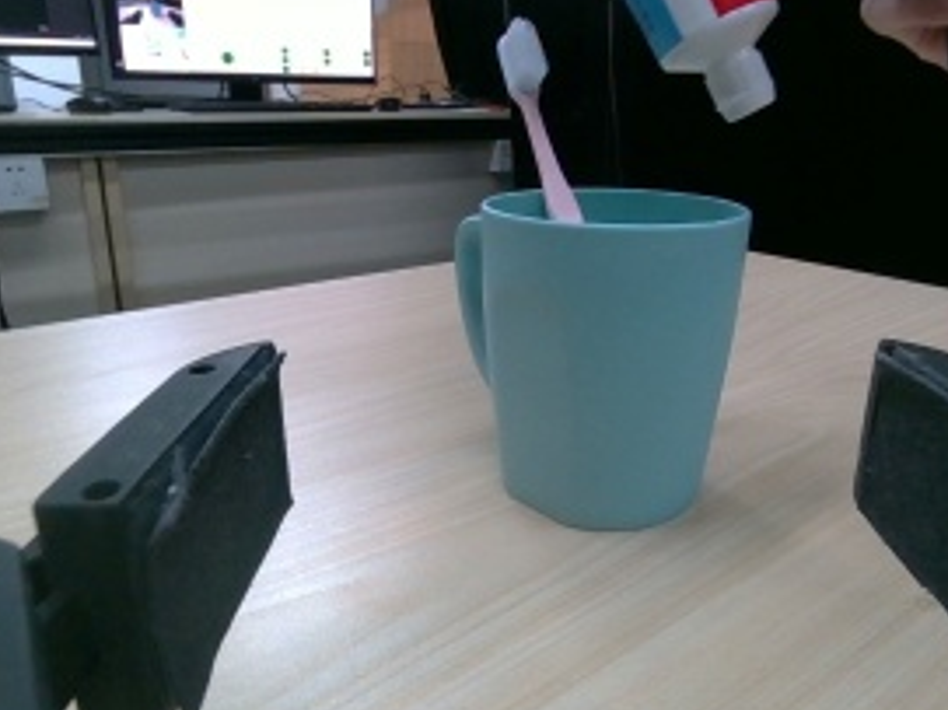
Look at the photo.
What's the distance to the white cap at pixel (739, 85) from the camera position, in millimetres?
It's roughly 232 millimetres from the lens.
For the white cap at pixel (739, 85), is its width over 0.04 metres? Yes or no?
no
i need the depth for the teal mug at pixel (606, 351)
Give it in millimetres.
222 millimetres from the camera.
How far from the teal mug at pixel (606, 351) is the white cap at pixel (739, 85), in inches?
Around 3.6 inches.
